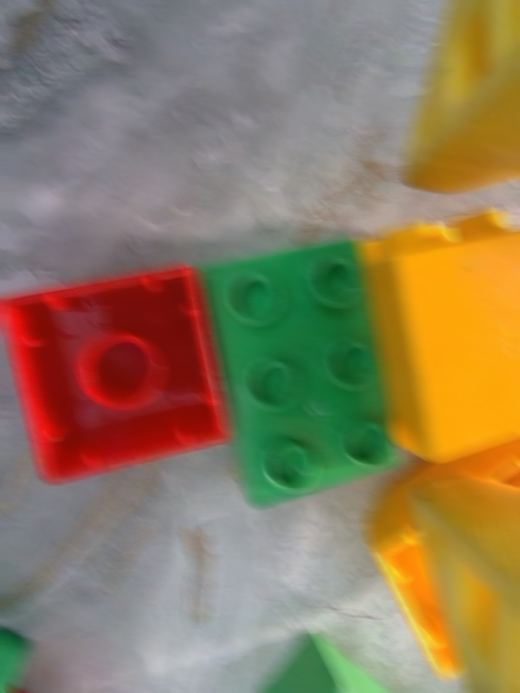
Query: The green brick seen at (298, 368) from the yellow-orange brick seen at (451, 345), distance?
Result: 1.1 in.
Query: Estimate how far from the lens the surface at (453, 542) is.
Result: 2.9 in.
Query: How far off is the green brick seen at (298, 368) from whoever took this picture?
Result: 3.5 in.
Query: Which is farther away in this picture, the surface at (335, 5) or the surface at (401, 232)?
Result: The surface at (335, 5).
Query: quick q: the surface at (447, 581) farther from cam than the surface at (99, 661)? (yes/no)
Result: No.
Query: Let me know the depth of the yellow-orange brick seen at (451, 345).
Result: 3.2 in.
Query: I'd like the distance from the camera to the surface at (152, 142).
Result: 3.9 in.
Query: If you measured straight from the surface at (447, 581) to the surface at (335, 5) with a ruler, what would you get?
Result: 4.9 in.
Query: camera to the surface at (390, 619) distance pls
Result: 4.7 in.
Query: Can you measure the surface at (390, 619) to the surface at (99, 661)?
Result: 2.8 in.
